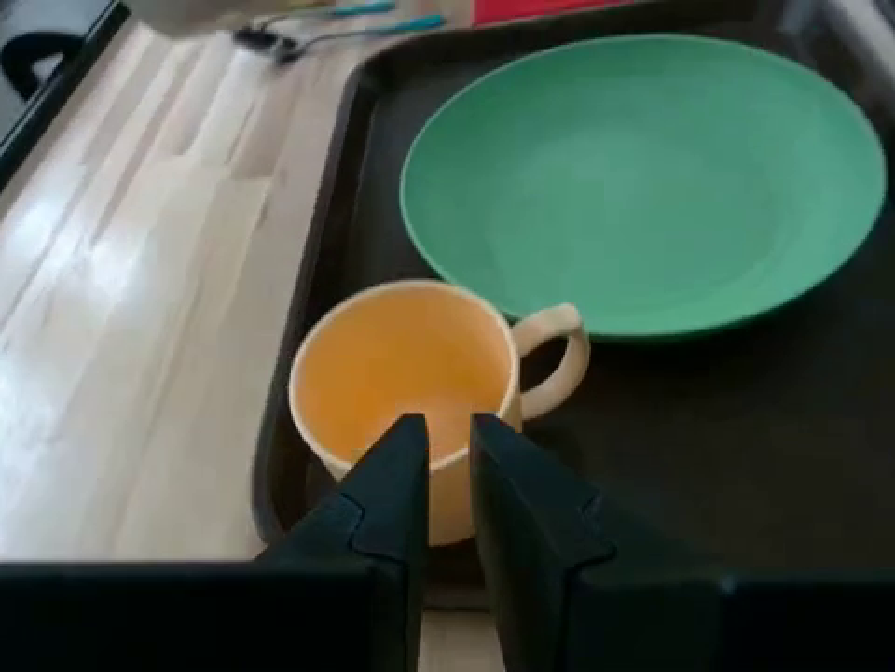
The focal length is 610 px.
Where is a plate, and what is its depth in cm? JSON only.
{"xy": [647, 178], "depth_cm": 38.5}
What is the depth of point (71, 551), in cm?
31.6
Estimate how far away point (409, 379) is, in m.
0.281
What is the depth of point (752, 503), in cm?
26.1
